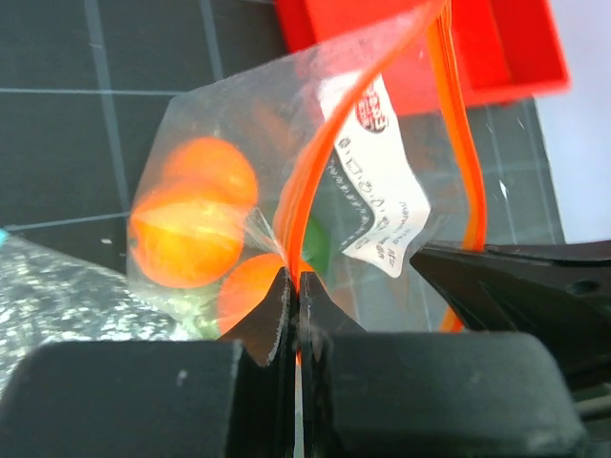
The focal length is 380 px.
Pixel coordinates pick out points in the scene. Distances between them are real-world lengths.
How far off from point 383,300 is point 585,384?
11.38 inches

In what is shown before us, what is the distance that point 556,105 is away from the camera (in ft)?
2.140

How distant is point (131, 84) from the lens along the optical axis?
33.0 centimetres

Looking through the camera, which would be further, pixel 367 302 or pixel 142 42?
pixel 367 302

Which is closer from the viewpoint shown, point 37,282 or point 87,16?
point 37,282

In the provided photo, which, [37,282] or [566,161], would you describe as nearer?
[37,282]

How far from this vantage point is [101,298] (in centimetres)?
30.0

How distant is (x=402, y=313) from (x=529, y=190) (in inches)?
13.26

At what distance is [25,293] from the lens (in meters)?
0.276

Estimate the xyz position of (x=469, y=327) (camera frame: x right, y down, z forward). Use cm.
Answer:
(8.4, 5.0, 19.3)

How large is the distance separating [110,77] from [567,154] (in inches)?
27.77

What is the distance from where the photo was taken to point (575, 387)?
153 millimetres

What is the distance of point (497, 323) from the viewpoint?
0.601 ft

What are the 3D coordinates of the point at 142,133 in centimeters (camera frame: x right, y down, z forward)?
(-14.5, -8.7, 33.1)

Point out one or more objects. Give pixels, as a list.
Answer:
- red-orange zipper [304, 191]
- white label [381, 172]

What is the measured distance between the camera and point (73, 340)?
286 mm

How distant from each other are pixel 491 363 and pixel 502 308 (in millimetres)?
165

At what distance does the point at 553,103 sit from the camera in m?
0.654
